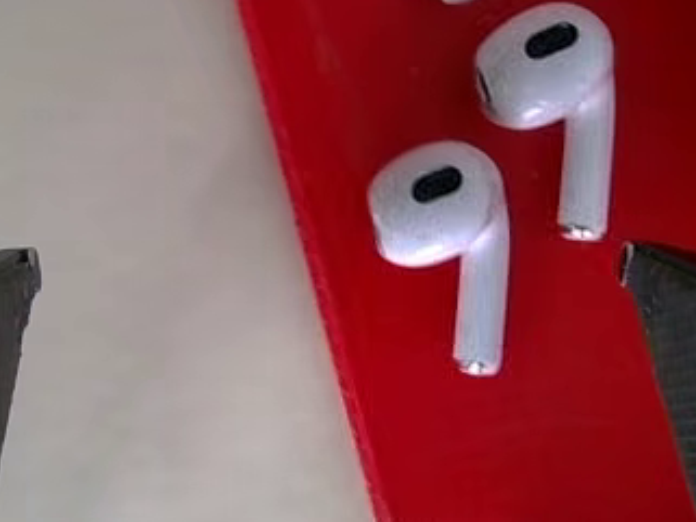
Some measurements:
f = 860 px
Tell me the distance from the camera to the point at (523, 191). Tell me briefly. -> It's 13.0 cm away.
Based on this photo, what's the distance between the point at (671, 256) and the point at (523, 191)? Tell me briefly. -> Somewhere around 3.5 cm.
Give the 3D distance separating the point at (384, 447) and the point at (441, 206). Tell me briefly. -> approx 3.6 cm
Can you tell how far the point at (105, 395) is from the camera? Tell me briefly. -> I'd say 11.8 cm.
